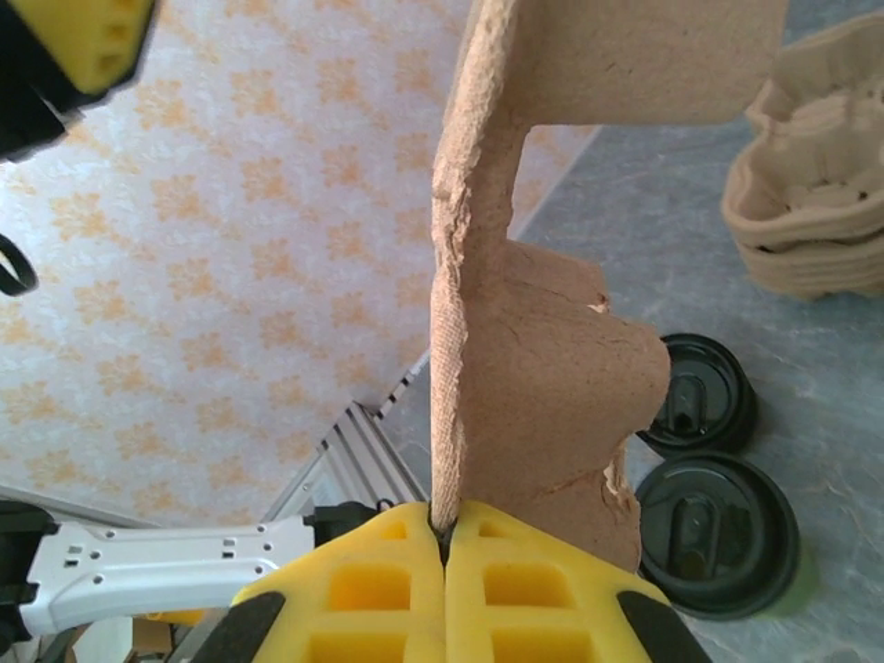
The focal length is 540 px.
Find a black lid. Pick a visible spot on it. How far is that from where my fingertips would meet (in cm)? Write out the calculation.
Where the fingertips would meet: pixel (449, 530), depth: about 9.3 cm
Black lid: pixel (720, 528), depth: about 27.8 cm
Ahead = object depth - fingertip depth = 27.8 - 9.3 = 18.5 cm
Right of the fingertips: about 14.1 cm
Down from the fingertips: about 6.9 cm
Distance = sqrt(ahead^2 + right^2 + down^2) = sqrt(18.5^2 + 14.1^2 + 6.9^2) = 24.3 cm
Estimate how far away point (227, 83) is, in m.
0.566
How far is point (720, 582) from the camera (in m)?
0.264
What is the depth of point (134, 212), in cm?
57.3
